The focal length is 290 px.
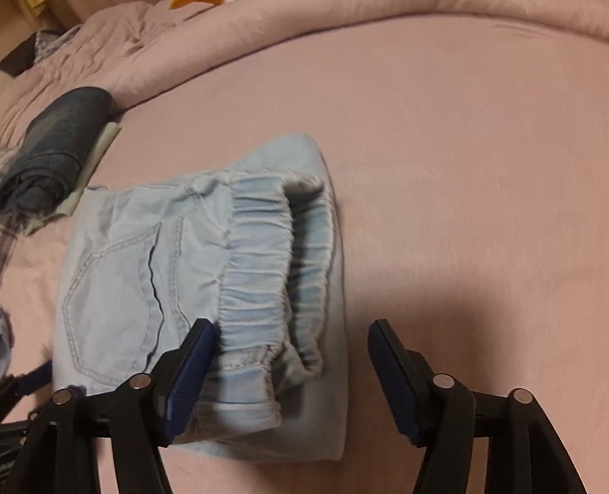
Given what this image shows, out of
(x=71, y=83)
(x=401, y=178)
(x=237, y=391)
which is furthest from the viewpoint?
(x=71, y=83)

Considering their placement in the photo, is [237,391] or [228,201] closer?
[237,391]

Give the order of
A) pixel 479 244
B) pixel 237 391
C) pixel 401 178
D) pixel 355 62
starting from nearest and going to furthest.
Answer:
pixel 237 391, pixel 479 244, pixel 401 178, pixel 355 62

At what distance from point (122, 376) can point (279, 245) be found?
0.127 meters

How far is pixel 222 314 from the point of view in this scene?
0.382 ft

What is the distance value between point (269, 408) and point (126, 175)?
31.0cm

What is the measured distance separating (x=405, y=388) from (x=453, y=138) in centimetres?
16.7

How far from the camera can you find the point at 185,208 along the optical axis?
169 millimetres

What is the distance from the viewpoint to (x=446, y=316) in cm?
12.2

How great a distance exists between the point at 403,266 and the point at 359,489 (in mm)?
113

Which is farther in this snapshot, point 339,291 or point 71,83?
point 71,83

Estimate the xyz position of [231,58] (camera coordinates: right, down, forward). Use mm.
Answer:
(-102, -270, 339)

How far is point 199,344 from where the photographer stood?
9.2cm

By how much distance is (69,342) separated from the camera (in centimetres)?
15.5

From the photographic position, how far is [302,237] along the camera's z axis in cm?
15.2

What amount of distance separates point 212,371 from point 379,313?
0.080m

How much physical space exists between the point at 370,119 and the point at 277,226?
5.02 inches

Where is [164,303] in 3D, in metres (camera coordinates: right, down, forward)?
(-0.078, 0.032, 0.146)

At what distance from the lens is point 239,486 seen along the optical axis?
10.9cm

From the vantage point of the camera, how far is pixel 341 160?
190 mm

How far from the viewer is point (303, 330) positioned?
12.9cm

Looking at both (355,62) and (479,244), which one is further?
(355,62)

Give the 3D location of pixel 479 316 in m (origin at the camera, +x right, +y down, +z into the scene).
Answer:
(0.083, 0.033, 0.117)
